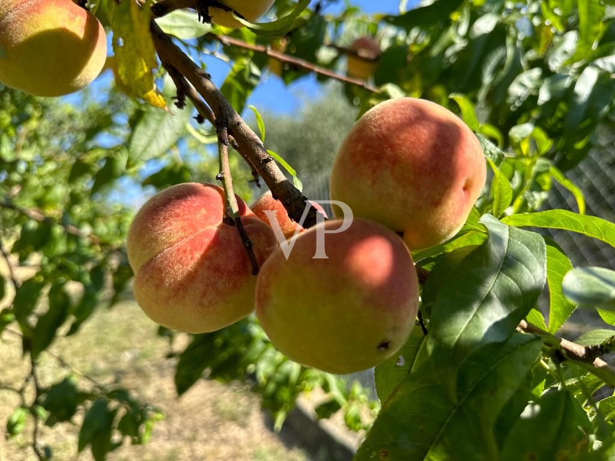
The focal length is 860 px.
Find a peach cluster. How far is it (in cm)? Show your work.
Position in the image: (325, 260)
Opposite edges: (148, 312), (484, 177)
Size in pixels = sqrt((484 - 148)^2 + (312 - 177)^2) = 362 px
Actual size ≈ 16.2 cm
Distance = focal length * actual size / size in pixels = 860 * 16.2 / 362 = 38.5 cm
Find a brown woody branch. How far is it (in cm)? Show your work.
Position in the image: (234, 128)
Opposite edges: (151, 24), (313, 224)
Size in pixels = sqrt((313 - 151)^2 + (224 - 24)^2) = 257 px
Actual size ≈ 12.9 cm
Distance = focal length * actual size / size in pixels = 860 * 12.9 / 257 = 43.2 cm
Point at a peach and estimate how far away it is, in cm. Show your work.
Position in the image: (339, 298)
Opposite edges: (260, 323), (414, 272)
Size in pixels = sqrt((414 - 260)^2 + (323 - 272)^2) = 162 px
Actual size ≈ 6.7 cm
Distance = focal length * actual size / size in pixels = 860 * 6.7 / 162 = 35.6 cm
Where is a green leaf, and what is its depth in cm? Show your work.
Position in the image: (487, 295)
Opposite edges: (439, 361), (531, 233)
Size in pixels = sqrt((531 - 439)^2 + (361 - 233)^2) = 158 px
Actual size ≈ 6.7 cm
Distance = focal length * actual size / size in pixels = 860 * 6.7 / 158 = 36.5 cm
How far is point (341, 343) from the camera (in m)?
0.351
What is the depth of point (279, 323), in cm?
35.9
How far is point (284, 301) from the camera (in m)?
0.356
